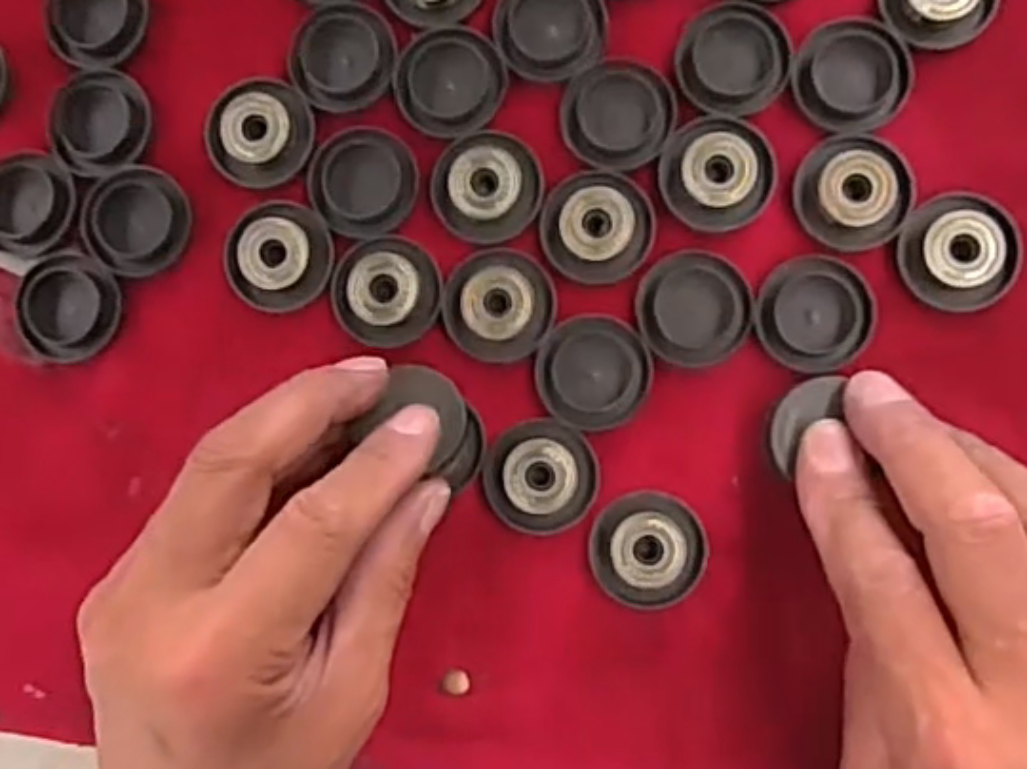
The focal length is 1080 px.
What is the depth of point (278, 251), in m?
0.321
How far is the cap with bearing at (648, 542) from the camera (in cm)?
31.1
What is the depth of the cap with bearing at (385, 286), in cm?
31.9
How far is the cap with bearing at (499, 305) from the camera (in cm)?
31.6
